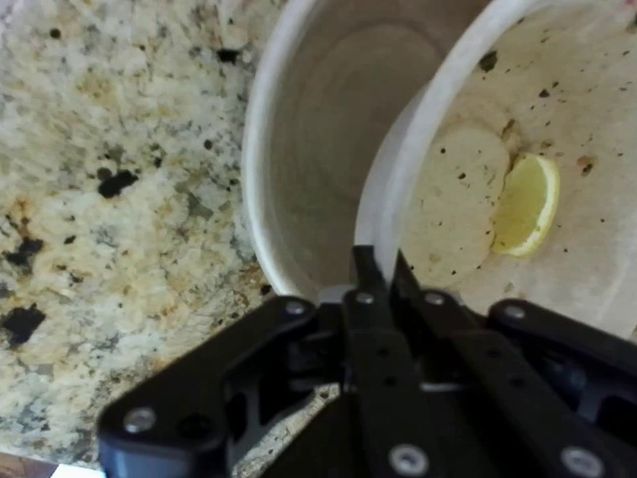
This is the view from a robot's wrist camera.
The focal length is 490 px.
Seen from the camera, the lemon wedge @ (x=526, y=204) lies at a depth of 255 millimeters.
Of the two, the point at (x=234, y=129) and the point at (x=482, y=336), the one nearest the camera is the point at (x=482, y=336).
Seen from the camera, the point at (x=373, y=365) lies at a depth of 94 millimeters.
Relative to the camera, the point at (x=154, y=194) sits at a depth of 226 millimeters.
